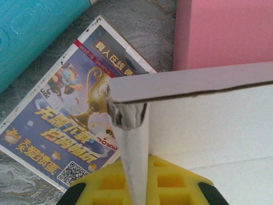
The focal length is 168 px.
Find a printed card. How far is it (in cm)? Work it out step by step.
Position in the image: (68, 127)
Edges: (32, 171), (138, 54)
Apparent size = √((138 - 32)² + (171 - 54)²) = 158 px
Real size ≈ 8.7 cm
Depth = focal length · real size / apparent size = 168 · 8.7 / 158 = 9.3 cm
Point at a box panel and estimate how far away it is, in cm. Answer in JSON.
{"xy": [213, 123], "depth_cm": 8.5}
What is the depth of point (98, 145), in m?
0.096
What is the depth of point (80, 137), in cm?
9.4
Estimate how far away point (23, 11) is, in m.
0.066
